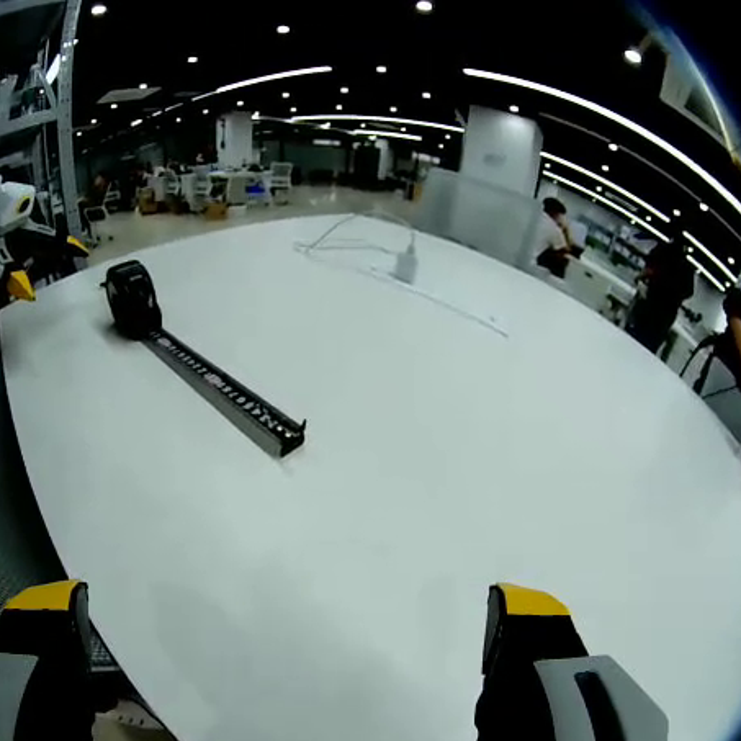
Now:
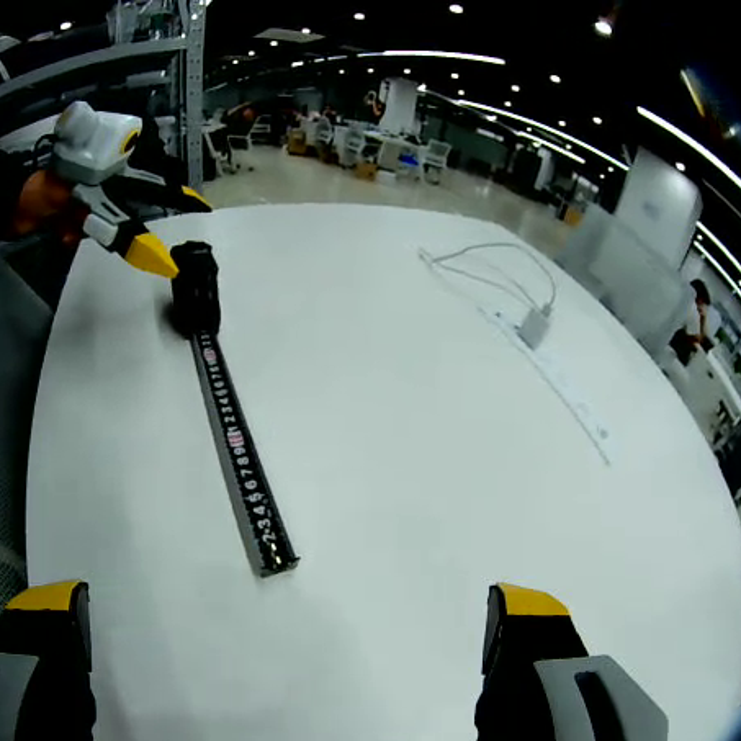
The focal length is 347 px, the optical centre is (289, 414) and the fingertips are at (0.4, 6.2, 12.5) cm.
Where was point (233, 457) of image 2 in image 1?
[219, 390]
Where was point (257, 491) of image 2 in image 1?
[248, 402]
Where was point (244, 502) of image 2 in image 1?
[243, 411]
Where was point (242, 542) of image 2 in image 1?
[253, 441]
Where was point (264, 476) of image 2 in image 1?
[249, 392]
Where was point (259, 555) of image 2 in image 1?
[272, 439]
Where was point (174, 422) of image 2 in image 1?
[152, 396]
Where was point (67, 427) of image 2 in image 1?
[53, 425]
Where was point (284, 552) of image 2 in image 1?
[291, 429]
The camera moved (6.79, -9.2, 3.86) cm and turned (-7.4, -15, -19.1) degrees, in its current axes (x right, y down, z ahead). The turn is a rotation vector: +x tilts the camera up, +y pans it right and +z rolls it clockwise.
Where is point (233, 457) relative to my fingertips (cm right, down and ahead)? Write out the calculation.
Same point in image 1: (219, 390)
Lens distortion: small
Corrected for the turn = (219, 390) rotated by (7.4, 15, 19.1) degrees = (328, 339)
Parallax in y = 339 - 457 = -118 px
Pixels from centre = 339 - 414 = -75 px
Depth = (focal length · move down - pixels from centre · move ahead) / parallax = (347 · (-9.2) - (-75) · 3.86) / (-118) = (-3192.4 - (-289.5)) / (-118) = -2902.9 / (-118) = 24.6 cm
Right of the camera = (x - centre x) · depth / focal length = (233 - 289) · 24.6 / 347 = -4.0 cm
Down from the camera = (y - centre y) · depth / focal length = (457 - 414) · 24.6 / 347 = 3.0 cm
From the fingertips = (right, down, depth) - fingertips = (-4.0, 3.0, 24.6) - (0.4, 6.2, 12.5) = (-4.4, -3.2, 12.1) cm
Between the fingers? no
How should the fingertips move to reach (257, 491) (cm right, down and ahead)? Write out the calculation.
Same point in image 1: (248, 402)
Lens distortion: small
Corrected for the turn = (248, 402) rotated by (7.4, 15, 19.1) degrees = (352, 359)
Parallax in y = 359 - 491 = -132 px
Pixels from centre = 359 - 414 = -55 px
Depth = (focal length · move down - pixels from centre · move ahead) / parallax = (347 · (-9.2) - (-55) · 3.86) / (-132) = (-3192.4 - (-212.3)) / (-132) = -2980.1 / (-132) = 22.6 cm
Right of the camera ≈ -2.1 cm
Down from the camera ≈ 5.2 cm
From the fingertips = (right, down, depth) - fingertips = (-2.1, 5.2, 22.6) - (0.4, 6.2, 12.5) = (-2.5, -1.0, 10.1) cm
Between the fingers? no
